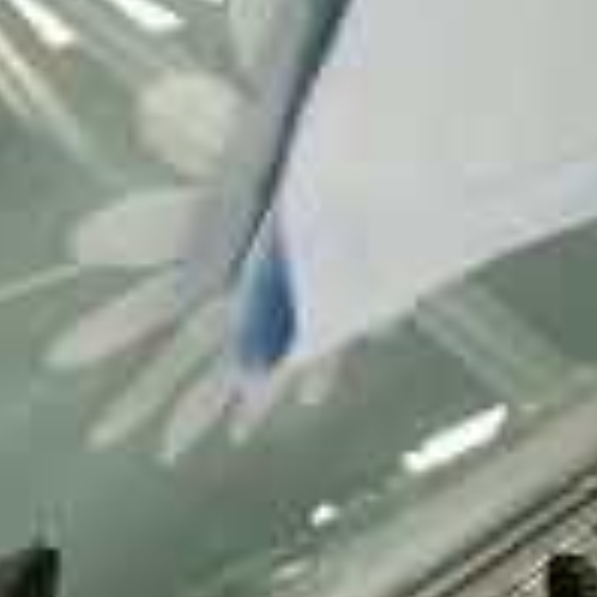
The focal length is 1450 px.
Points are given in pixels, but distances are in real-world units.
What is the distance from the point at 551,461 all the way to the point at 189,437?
0.221 m

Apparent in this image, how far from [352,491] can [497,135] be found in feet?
0.340

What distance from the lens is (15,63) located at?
0.179m

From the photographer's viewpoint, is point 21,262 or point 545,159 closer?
point 21,262

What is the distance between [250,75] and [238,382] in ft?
0.244

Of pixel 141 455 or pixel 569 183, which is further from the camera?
pixel 569 183

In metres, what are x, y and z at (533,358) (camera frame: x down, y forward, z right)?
(0.016, 0.389, 0.063)

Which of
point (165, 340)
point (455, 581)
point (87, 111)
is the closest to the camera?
point (87, 111)

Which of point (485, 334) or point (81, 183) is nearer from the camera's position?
point (81, 183)

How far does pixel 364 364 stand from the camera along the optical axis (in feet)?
1.018

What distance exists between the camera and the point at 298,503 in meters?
0.331

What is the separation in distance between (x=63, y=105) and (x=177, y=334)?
0.065 meters

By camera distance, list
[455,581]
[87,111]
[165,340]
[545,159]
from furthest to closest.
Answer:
[455,581]
[545,159]
[165,340]
[87,111]

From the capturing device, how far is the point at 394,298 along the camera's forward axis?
30.1cm

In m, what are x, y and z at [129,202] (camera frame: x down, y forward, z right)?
(-0.014, 0.213, -0.025)

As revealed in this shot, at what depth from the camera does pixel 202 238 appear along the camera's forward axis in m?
0.233

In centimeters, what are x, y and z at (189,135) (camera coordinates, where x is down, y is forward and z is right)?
(-2.4, 21.4, -1.6)

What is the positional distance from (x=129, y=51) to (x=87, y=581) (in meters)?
0.123

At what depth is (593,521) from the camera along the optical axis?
509 millimetres

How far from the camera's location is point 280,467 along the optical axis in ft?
1.018

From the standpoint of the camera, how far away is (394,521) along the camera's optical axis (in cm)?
38.9

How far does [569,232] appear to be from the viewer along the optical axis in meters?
0.353
